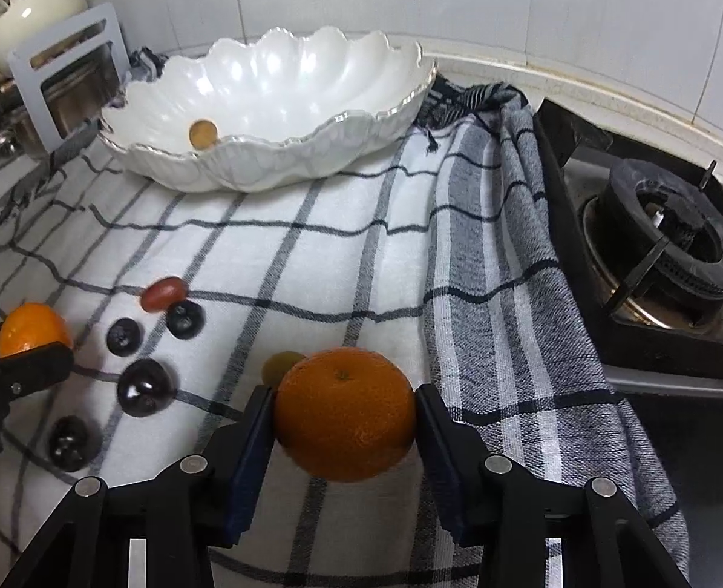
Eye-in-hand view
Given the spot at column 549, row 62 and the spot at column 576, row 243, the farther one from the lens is the spot at column 549, row 62.
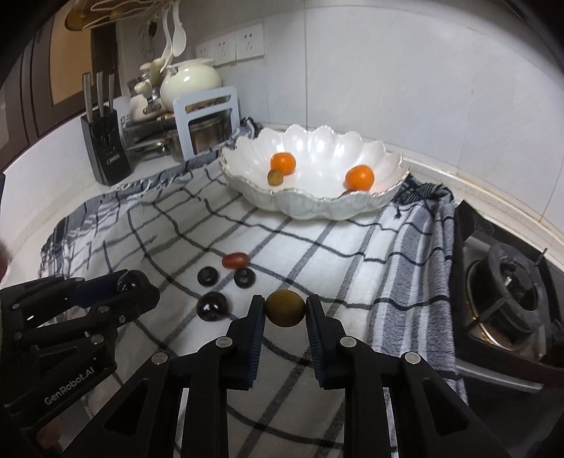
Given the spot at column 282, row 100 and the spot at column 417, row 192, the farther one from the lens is the spot at column 282, row 100.
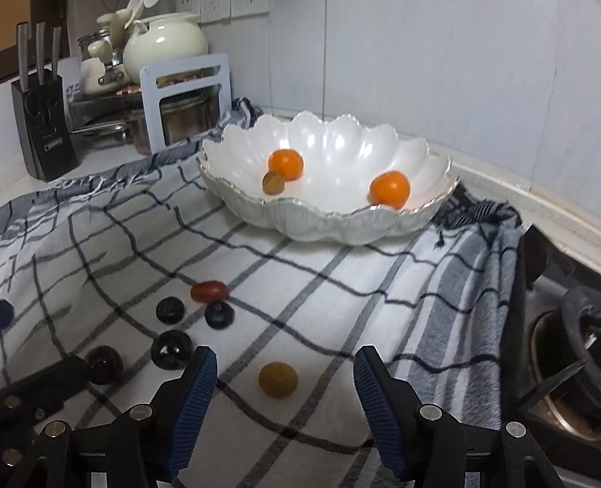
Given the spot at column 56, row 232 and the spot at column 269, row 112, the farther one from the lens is the spot at column 269, row 112.
